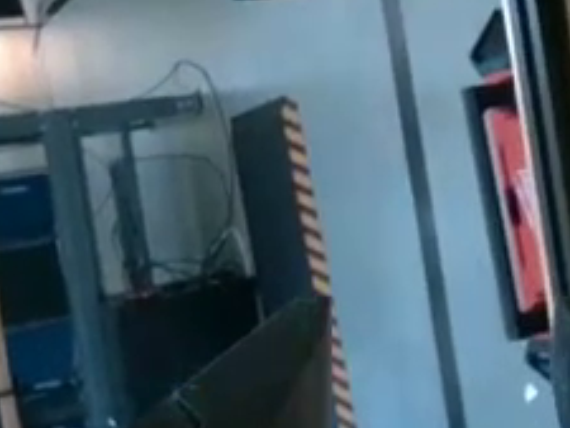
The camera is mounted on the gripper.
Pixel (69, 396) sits 305.6 centimetres from the camera.
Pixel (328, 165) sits 244.5 centimetres from the camera.
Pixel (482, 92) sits 106.3 centimetres from the camera.
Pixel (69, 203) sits 306.6 centimetres from the camera.
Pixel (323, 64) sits 237.2 centimetres from the camera.
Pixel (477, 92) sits 106.0 centimetres from the camera.
